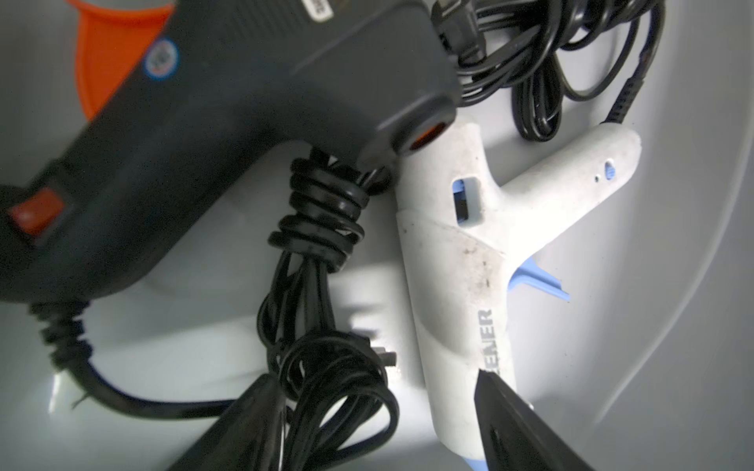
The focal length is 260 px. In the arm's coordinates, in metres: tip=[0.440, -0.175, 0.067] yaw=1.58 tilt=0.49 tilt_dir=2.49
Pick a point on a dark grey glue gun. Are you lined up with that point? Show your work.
Dark grey glue gun: pixel (229, 102)
Going straight down, the gripper lands at: (376, 383)
Gap right in the picture ~ -0.042 m
Gap up in the picture ~ 0.083 m
Picture right, in the arm's axes = (cos(yaw), sin(yaw)) = (cos(1.58), sin(1.58)) = (-0.009, 1.000)
Picture up, in the arm's axes = (-sin(yaw), cos(yaw)) = (-1.000, -0.009)
Move = gap right * picture right + gap up * picture up = -0.042 * (-0.009, 1.000) + 0.083 * (-1.000, -0.009) = (-0.083, -0.043) m
Target = tip + move = (0.440, -0.175) + (-0.083, -0.043) = (0.357, -0.218) m
Length of the move = sqrt((-0.083)**2 + (-0.043)**2) = 0.093 m
Lined up (within 0.02 m)? 0.093 >= 0.02, so no
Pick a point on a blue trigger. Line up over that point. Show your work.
Blue trigger: pixel (536, 276)
Going straight down, the gripper lands at: (376, 383)
Gap right in the picture ~ 0.095 m
Gap up in the picture ~ 0.025 m
Picture right, in the arm's axes = (cos(yaw), sin(yaw)) = (cos(1.58), sin(1.58)) = (-0.009, 1.000)
Picture up, in the arm's axes = (-sin(yaw), cos(yaw)) = (-1.000, -0.009)
Move = gap right * picture right + gap up * picture up = 0.095 * (-0.009, 1.000) + 0.025 * (-1.000, -0.009) = (-0.026, 0.095) m
Target = tip + move = (0.440, -0.175) + (-0.026, 0.095) = (0.414, -0.080) m
Length of the move = sqrt((-0.026)**2 + 0.095**2) = 0.098 m
Lined up before moving (within 0.02 m)? 0.098 >= 0.02, so no
